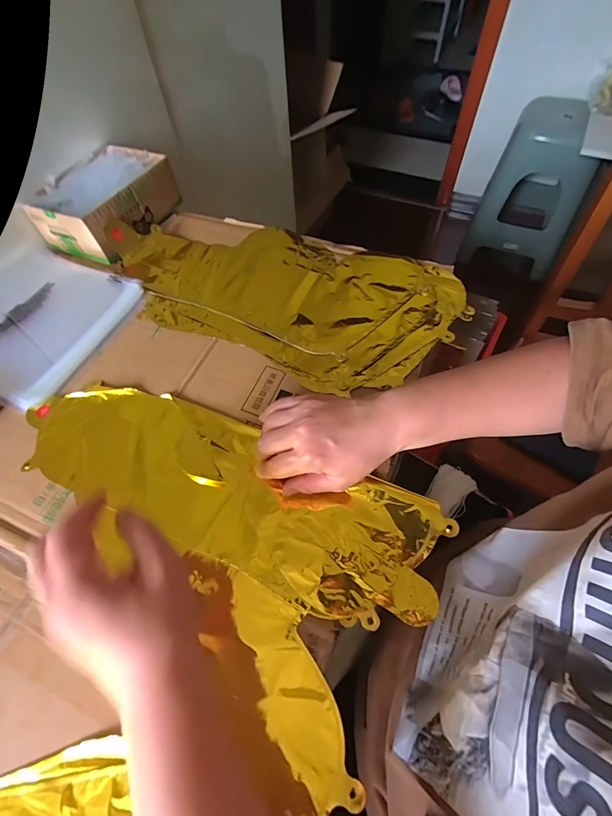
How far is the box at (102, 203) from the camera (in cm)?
54.5
